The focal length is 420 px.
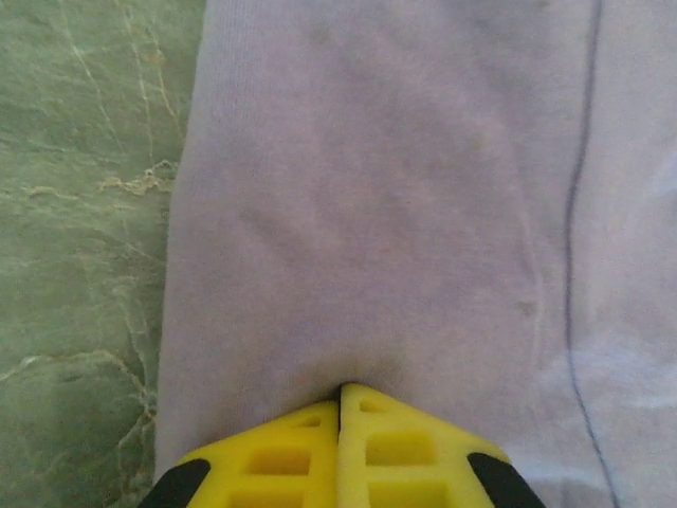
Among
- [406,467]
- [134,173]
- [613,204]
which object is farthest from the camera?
[613,204]

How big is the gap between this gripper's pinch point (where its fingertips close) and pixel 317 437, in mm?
24

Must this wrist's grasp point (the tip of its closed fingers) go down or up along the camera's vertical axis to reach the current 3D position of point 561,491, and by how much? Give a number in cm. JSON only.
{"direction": "down", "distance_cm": 3.6}

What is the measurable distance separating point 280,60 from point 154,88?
2.6cm

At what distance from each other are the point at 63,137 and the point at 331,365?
70mm

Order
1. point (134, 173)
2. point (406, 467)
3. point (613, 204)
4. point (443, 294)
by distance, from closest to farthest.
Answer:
1. point (406, 467)
2. point (134, 173)
3. point (443, 294)
4. point (613, 204)

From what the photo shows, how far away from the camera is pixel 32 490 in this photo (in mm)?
78

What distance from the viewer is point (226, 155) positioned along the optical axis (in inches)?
3.32

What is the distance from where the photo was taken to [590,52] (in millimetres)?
120

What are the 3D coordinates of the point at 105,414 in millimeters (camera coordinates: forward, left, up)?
(81, 45, -31)

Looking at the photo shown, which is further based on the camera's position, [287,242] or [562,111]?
[562,111]

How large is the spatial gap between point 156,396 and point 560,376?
0.109 metres

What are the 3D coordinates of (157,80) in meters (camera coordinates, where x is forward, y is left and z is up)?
(0.083, 0.035, 0.035)

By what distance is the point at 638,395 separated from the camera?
131 millimetres

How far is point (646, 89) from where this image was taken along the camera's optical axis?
12.8 centimetres

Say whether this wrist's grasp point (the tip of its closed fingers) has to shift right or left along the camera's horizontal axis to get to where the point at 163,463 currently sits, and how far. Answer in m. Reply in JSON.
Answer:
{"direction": "left", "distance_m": 0.035}

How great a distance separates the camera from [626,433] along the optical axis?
0.426 feet

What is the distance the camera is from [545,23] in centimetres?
11.3

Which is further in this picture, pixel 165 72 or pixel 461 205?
pixel 461 205

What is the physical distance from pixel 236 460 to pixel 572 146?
119mm

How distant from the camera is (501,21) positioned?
10.8cm

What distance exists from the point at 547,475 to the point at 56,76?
157 mm

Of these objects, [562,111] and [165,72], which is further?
[562,111]

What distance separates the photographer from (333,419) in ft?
0.254

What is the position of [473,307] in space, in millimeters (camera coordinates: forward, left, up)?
(109, -37, -14)

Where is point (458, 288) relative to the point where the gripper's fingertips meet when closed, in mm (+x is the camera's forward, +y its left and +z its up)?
(13, -31, 26)

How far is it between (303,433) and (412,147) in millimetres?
68
